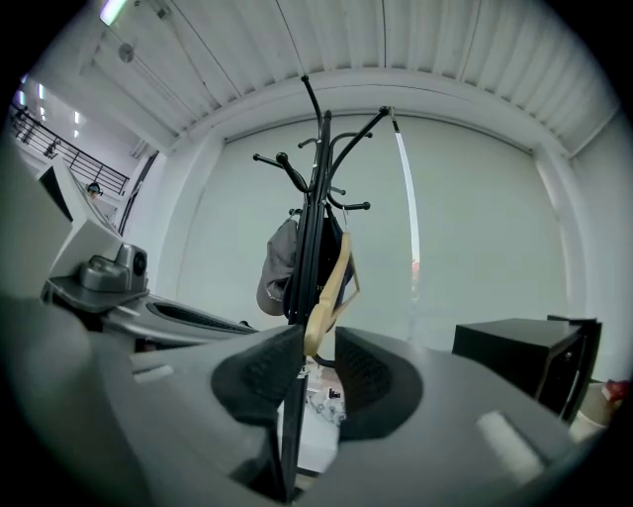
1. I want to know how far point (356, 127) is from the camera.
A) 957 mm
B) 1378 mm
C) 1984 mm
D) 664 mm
A) 957 mm
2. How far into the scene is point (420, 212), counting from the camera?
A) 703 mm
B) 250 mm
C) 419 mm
A) 703 mm
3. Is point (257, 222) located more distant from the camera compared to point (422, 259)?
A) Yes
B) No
A) Yes
